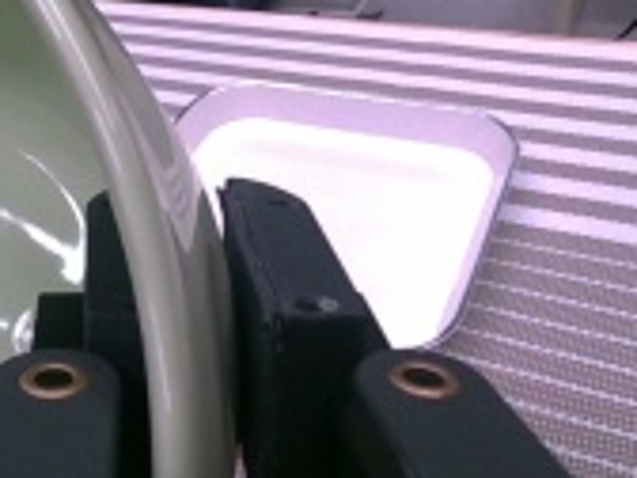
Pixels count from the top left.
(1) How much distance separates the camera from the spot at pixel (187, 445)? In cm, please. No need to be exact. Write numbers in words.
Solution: seven centimetres
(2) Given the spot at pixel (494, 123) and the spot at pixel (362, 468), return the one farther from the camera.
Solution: the spot at pixel (494, 123)
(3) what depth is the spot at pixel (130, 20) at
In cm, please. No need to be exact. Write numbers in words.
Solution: fifty-one centimetres
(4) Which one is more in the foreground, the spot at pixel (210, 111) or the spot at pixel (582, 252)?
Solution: the spot at pixel (582, 252)
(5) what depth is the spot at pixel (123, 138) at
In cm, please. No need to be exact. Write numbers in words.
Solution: seven centimetres
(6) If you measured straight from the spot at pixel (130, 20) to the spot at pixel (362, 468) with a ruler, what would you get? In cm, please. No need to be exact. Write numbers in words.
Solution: forty-eight centimetres
